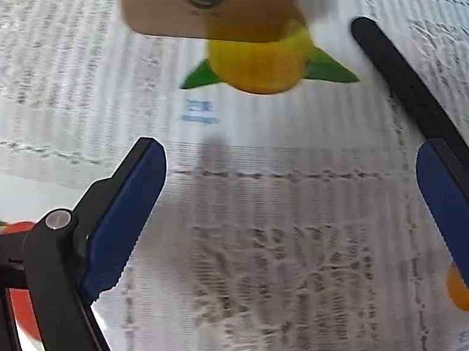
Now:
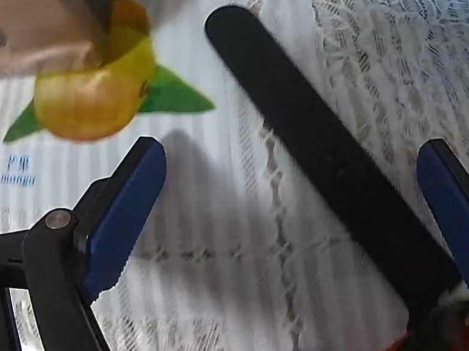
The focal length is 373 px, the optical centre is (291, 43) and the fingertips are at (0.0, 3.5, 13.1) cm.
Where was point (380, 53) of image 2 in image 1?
[448, 63]
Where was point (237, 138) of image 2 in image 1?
[374, 101]
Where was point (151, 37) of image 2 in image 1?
[308, 27]
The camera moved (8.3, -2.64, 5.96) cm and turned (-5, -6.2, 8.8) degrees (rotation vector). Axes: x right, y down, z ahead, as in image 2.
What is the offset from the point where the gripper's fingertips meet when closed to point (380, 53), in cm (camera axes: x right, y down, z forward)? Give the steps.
Same point in image 1: (448, 63)
Lens distortion: too large to triangulate
Depth by eye ~ 14.2 cm
Right of the camera = (x - centre x) * depth / focal length = (380 - 291) * 14.2 / 373 = 3.4 cm
Down from the camera = (y - centre y) * depth / focal length = (53 - 43) * 14.2 / 373 = 0.4 cm
From the fingertips = (right, down, depth) - fingertips = (3.4, 0.4, 14.2) - (0.0, 3.5, 13.1) = (3.4, -3.1, 1.1) cm
Between the fingers? no
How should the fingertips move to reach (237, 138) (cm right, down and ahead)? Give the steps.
Same point in image 1: (374, 101)
Lens distortion: small
Without the rotation = (374, 101) rotated by (5, 6.2, -8.8) degrees = (422, 53)
Disparity in x = 422 - 237 = 185 px
Pixels from centre = 422 - 291 = 131 px
Depth = (focal length * move right - pixels from centre * move ahead) / disparity = (373 * 8.3 - 131 * 5.96) / 185 = (3095.9 - 780.76) / 185 = 2315.14 / 185 = 12.5 cm
Right of the camera = (x - centre x) * depth / focal length = (237 - 291) * 12.5 / 373 = -1.8 cm
Down from the camera = (y - centre y) * depth / focal length = (138 - 43) * 12.5 / 373 = 3.2 cm
From the fingertips = (right, down, depth) - fingertips = (-1.8, 3.2, 12.5) - (0.0, 3.5, 13.1) = (-1.8, -0.3, -0.6) cm
Between the fingers? yes
